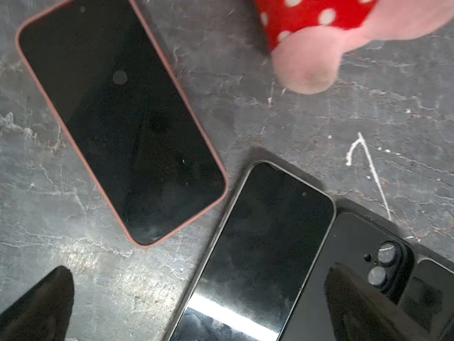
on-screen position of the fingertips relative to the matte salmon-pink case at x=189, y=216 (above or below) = below
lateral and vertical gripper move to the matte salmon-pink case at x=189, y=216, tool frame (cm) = 0.7 to the left / 3.7 down
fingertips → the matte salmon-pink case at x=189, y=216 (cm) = 8.2
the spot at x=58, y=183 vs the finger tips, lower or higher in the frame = higher
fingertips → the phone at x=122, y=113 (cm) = 11.0
